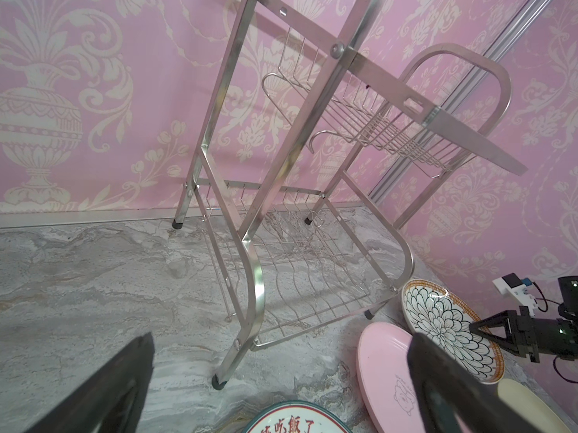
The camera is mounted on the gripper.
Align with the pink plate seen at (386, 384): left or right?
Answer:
right
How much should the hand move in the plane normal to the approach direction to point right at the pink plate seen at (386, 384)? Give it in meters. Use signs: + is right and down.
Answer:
0.166, 0.334
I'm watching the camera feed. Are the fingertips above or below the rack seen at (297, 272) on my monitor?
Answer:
Below
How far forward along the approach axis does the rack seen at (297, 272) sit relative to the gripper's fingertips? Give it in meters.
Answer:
0.322
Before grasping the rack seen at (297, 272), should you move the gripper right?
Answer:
Yes
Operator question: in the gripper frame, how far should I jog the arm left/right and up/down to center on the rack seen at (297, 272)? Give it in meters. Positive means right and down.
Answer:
0.037, 0.253
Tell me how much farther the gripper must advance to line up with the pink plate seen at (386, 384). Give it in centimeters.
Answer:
17.7
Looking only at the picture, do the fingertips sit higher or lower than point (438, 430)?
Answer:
Higher
